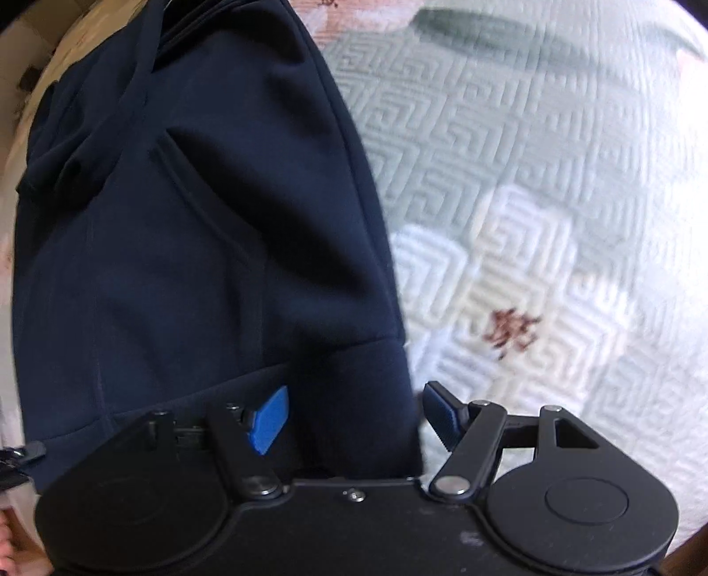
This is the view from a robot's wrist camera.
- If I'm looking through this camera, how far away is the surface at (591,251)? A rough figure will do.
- roughly 15 cm
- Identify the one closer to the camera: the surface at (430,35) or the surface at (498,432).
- the surface at (498,432)
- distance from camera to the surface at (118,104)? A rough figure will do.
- roughly 17 cm
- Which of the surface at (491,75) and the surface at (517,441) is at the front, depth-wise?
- the surface at (517,441)
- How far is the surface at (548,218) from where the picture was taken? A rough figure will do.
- roughly 16 cm
